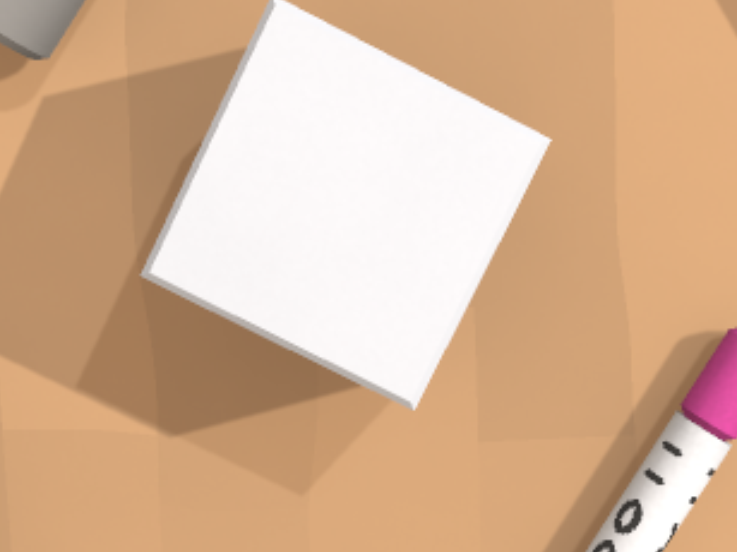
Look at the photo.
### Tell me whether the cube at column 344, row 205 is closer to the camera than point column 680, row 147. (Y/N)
Y

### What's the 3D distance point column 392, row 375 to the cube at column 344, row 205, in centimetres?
~1.8 centimetres

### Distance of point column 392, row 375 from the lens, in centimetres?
~12.6 centimetres

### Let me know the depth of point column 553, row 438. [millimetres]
~156 millimetres

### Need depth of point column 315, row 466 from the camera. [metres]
~0.158 metres

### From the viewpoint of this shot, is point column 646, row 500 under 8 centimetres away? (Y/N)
N

